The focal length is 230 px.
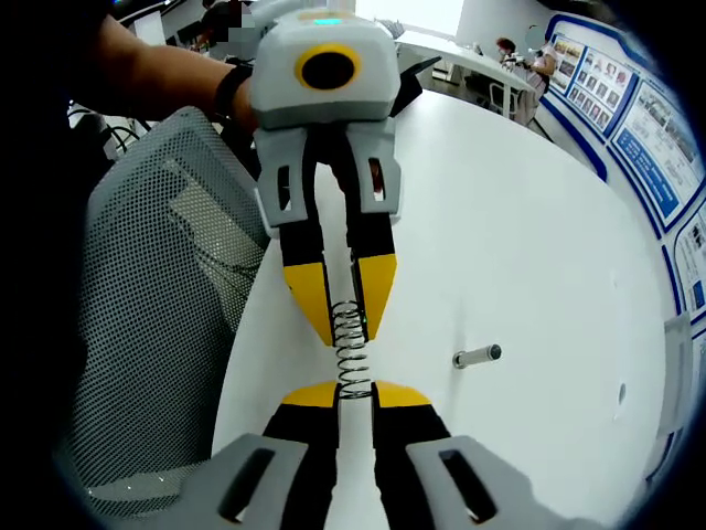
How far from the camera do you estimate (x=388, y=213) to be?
0.12 meters

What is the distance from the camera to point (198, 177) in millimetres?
160

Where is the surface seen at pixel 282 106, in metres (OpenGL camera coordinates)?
(-0.037, 0.082, -0.090)

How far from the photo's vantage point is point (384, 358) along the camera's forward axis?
0.19 m

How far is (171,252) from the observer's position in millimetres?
150

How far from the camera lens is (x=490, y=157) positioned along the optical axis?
0.33 m

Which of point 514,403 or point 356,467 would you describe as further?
point 514,403

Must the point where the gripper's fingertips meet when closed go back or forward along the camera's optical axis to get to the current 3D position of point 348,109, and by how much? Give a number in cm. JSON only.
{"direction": "back", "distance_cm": 2.3}

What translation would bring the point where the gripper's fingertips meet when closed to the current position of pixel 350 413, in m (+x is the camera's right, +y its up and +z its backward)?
(-0.010, -0.054, -0.041)

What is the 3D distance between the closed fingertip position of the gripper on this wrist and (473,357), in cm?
9.3

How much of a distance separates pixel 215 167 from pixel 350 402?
23.9cm

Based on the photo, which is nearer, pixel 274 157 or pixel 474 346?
pixel 274 157

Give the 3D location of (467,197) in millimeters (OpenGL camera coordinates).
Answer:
(148, 101, -277)

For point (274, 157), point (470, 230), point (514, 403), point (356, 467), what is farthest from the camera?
point (470, 230)

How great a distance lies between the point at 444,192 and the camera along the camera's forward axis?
277 millimetres

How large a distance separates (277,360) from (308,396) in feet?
0.37

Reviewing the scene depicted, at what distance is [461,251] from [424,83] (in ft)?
7.54

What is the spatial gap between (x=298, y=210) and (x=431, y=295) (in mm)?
153

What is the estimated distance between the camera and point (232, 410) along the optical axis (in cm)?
15.9

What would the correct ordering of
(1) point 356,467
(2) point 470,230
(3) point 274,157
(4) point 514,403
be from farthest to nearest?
(2) point 470,230, (4) point 514,403, (1) point 356,467, (3) point 274,157

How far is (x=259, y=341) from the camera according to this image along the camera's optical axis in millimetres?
189

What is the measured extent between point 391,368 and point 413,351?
0.080 ft

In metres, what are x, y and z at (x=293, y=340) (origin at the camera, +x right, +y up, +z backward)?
(-0.055, -0.059, -0.191)

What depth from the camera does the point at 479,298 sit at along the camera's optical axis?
0.707ft

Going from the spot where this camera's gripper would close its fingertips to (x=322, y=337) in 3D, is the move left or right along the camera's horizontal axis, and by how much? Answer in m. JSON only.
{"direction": "left", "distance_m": 0.023}

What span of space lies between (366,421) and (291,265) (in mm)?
142

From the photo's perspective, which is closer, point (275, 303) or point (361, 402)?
point (361, 402)
